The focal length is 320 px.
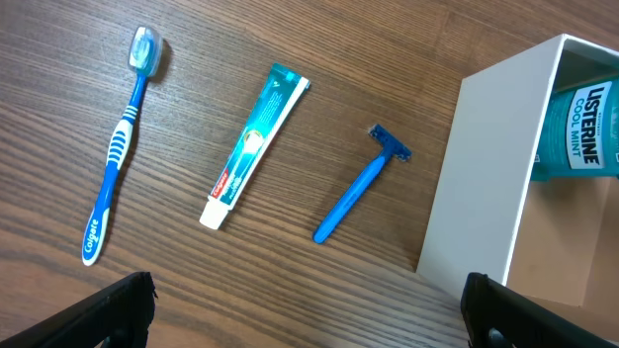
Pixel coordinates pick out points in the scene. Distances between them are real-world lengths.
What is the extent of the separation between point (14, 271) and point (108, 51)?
0.600 ft

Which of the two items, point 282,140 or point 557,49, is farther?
point 282,140

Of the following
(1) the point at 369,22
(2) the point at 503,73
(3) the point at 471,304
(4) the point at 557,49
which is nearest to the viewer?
(3) the point at 471,304

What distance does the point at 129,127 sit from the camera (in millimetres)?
244

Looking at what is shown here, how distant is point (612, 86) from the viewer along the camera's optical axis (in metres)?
0.20

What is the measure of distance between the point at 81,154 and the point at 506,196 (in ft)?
1.01

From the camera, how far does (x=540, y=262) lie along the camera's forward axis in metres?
0.31

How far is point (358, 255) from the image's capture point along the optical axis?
0.921 ft

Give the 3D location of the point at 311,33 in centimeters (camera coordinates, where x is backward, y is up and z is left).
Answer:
(-27.4, 12.0, -0.2)

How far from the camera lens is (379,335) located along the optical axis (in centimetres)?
28.4

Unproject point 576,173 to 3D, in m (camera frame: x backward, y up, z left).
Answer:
(-0.226, 0.000, -0.191)

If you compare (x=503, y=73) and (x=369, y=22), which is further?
(x=369, y=22)

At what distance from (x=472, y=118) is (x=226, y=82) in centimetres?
20.4

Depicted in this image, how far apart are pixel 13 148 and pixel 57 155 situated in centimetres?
3.1

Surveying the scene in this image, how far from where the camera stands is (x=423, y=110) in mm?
289

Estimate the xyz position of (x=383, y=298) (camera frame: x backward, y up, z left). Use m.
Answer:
(-0.284, -0.111, -0.066)

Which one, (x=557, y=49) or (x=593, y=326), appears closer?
(x=557, y=49)

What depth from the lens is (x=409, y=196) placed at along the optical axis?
0.943 ft

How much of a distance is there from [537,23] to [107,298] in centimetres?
39.5

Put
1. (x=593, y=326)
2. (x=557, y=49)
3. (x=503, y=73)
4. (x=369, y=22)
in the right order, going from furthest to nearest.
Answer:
(x=593, y=326) → (x=369, y=22) → (x=503, y=73) → (x=557, y=49)

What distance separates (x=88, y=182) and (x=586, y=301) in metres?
0.47

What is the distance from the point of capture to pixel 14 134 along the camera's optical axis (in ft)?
0.79

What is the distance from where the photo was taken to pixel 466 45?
0.29 meters
